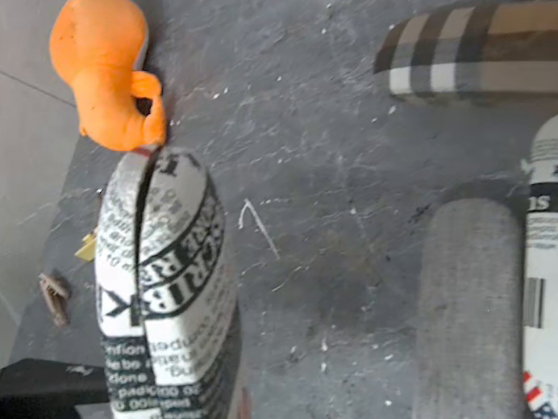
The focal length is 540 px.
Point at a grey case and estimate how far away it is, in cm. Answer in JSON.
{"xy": [468, 328], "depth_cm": 29.6}
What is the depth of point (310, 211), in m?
0.43
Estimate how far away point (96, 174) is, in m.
0.66
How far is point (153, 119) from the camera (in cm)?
58.2
